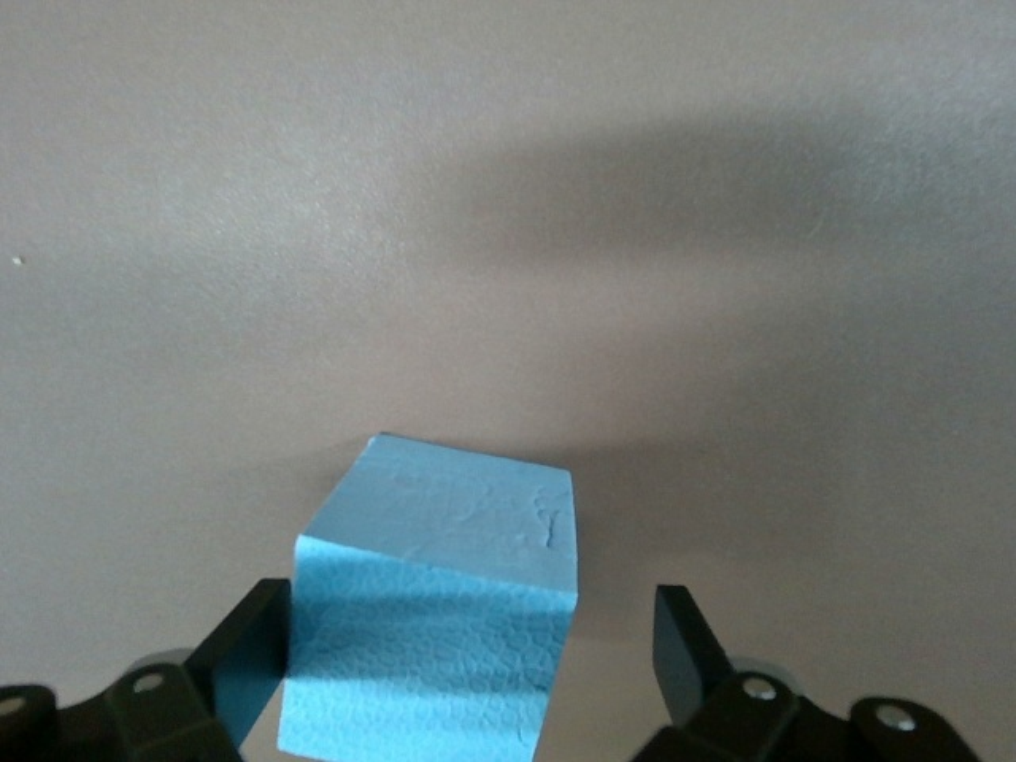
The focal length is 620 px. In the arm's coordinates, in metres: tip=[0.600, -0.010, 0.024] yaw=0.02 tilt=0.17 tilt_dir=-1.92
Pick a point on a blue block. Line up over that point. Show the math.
Blue block: pixel (437, 627)
Going straight down, the gripper lands at: (474, 620)
Offset right in the image ~ -0.004 m
Offset up in the image ~ 0.016 m
Image right, in the arm's axes = (cos(yaw), sin(yaw)) = (cos(0.02), sin(0.02)) = (1.000, 0.020)
Image up, in the arm's axes = (-sin(yaw), cos(yaw)) = (-0.020, 1.000)
Move = offset right * image right + offset up * image up = -0.004 * (1.000, 0.020) + 0.016 * (-0.020, 1.000) = (-0.004, 0.016) m
New position = tip + move = (0.600, -0.010) + (-0.004, 0.016) = (0.596, 0.006) m
Length of the move = sqrt((-0.004)**2 + 0.016**2) = 0.016 m
Lined up before moving (within 0.02 m)? 0.016 < 0.02, so yes
